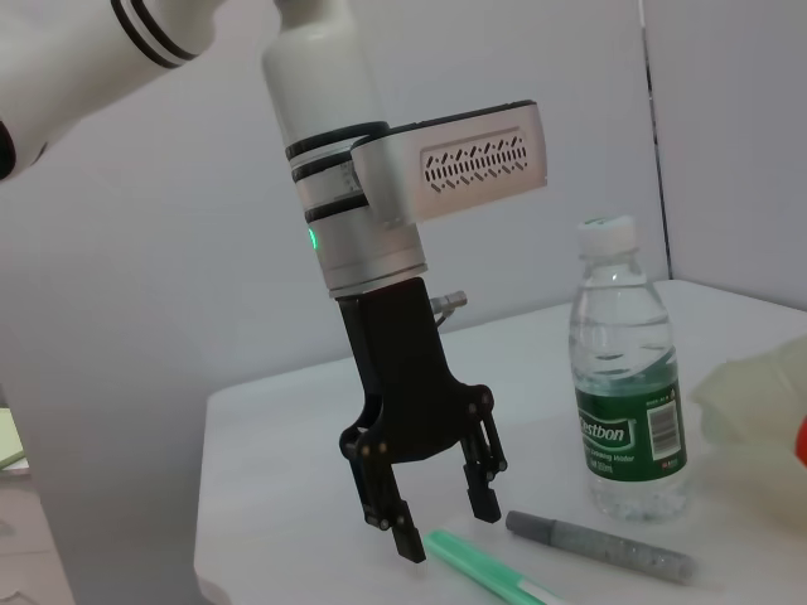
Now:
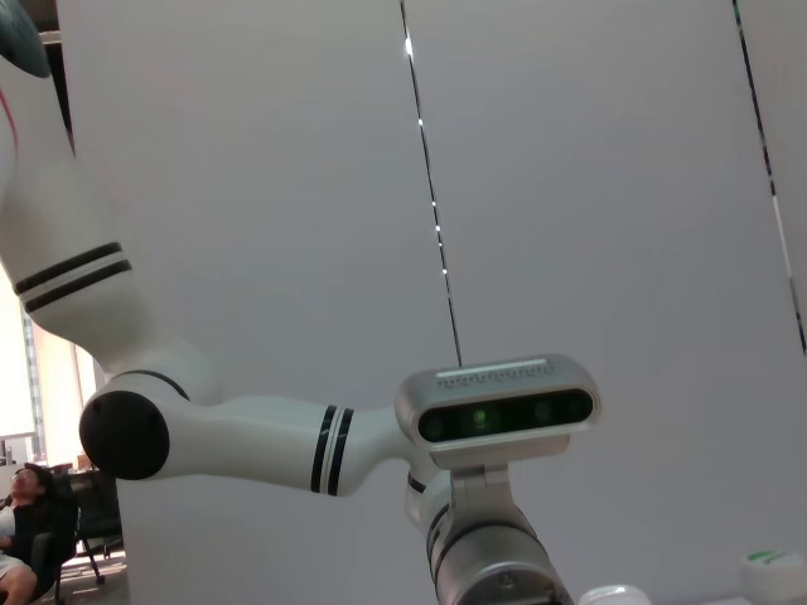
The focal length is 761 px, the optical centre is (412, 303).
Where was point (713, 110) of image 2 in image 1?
out of view
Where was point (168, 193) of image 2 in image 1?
out of view
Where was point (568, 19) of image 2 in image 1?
out of view
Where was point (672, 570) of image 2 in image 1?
[518, 282]
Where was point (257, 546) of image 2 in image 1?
[118, 287]
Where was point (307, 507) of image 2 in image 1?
[165, 247]
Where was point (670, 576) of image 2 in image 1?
[516, 288]
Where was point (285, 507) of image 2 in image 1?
[142, 248]
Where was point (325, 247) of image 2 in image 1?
out of view
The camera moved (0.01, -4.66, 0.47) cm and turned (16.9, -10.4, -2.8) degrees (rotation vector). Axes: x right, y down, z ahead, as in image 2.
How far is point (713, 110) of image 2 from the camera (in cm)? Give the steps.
Match in image 1: out of view, so can't triangulate
Depth by eye ≈ 92.7 cm
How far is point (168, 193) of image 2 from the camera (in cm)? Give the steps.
Match in image 1: out of view, so can't triangulate
Depth by eye ≈ 89.1 cm
